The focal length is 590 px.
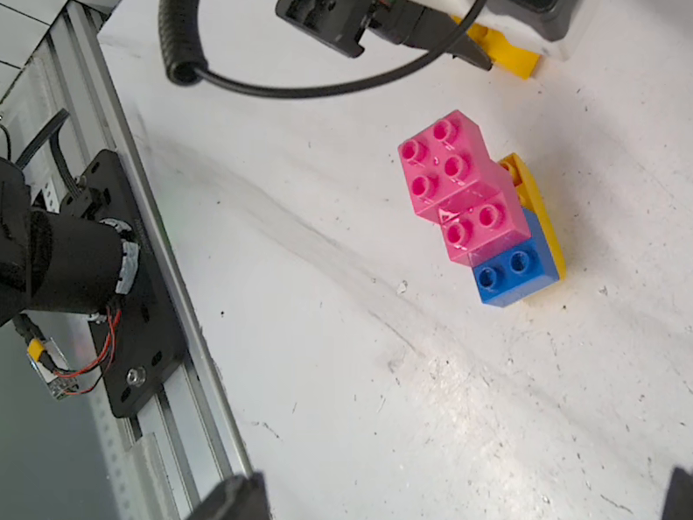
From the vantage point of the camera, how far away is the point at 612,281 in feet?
0.834

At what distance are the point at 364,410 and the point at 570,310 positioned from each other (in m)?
0.126

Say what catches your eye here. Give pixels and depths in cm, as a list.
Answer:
- yellow brick (548,233): 26.6 cm

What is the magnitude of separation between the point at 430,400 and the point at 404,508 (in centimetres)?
4.9

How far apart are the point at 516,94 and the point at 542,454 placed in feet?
0.548

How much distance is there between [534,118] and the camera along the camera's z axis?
28.9cm

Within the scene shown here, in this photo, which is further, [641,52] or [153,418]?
[153,418]

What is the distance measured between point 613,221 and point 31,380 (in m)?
0.478

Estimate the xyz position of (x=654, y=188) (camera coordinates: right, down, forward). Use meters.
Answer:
(0.140, -0.029, 0.245)

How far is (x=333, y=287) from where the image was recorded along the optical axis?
361 mm

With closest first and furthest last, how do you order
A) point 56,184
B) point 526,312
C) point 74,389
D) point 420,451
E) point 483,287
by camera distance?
point 483,287
point 526,312
point 420,451
point 74,389
point 56,184

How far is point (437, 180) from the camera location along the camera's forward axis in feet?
0.777

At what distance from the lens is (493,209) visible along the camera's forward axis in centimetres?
23.4

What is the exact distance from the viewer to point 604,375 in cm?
25.2

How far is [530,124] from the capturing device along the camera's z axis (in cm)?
29.1

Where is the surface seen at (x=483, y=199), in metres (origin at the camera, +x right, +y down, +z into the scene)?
(0.058, -0.024, 0.239)

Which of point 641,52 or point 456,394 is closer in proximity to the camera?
point 641,52

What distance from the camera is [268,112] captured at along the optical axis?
423 mm
